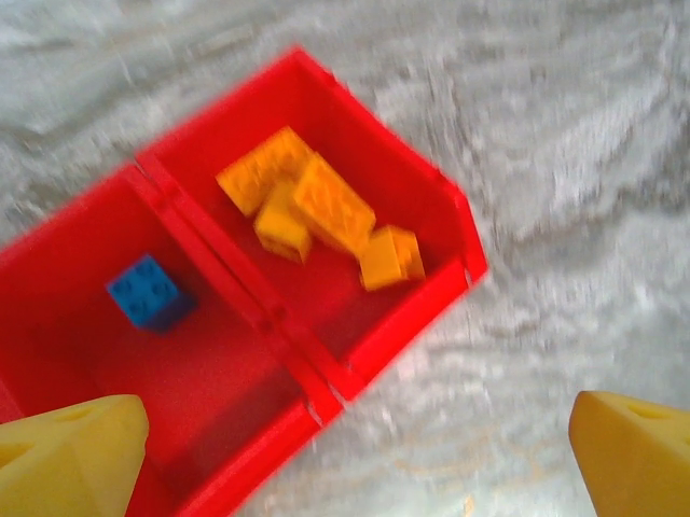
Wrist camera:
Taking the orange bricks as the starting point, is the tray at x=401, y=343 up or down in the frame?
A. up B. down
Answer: B. down
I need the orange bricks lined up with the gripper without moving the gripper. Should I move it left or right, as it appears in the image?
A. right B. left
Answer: A. right
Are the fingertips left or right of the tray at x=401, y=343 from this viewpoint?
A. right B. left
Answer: B. left
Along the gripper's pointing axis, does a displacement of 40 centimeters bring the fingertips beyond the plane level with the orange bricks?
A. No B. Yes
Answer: B. Yes
